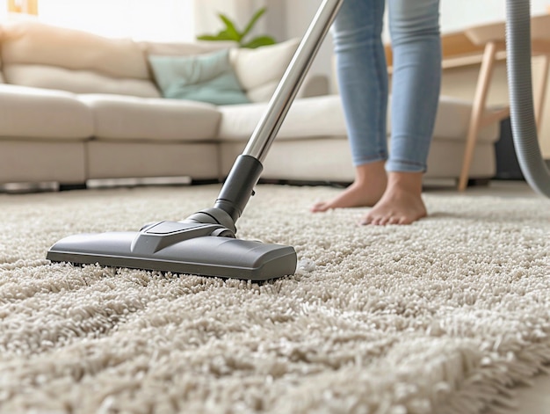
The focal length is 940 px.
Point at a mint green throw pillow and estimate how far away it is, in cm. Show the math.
Pixel: (199, 78)
Opposite edges: (151, 68), (242, 88)
Size in the image = √((242 - 151)² + (88 - 68)²) = 93 px
Actual size ≈ 42.4 cm
Depth = focal length × actual size / size in the image = 940 × 42.4 / 93 = 428.6 cm
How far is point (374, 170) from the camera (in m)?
2.609
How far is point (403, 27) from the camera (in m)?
2.384
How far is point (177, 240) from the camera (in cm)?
184.4
